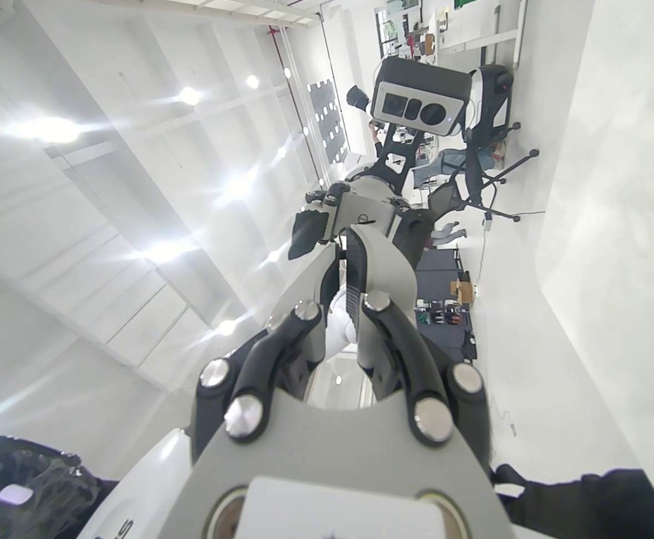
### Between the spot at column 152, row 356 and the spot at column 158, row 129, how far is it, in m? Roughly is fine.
2.8 m

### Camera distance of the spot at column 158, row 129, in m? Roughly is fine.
3.1 m

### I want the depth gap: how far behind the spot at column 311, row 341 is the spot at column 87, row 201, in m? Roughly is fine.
2.7 m

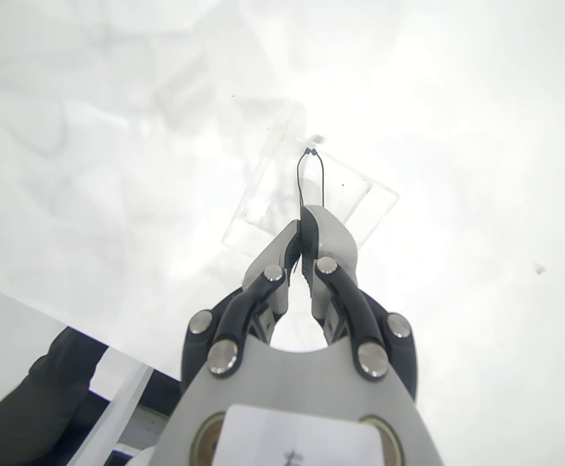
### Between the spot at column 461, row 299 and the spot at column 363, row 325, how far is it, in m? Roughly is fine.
0.2 m

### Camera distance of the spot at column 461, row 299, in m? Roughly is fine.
0.2 m

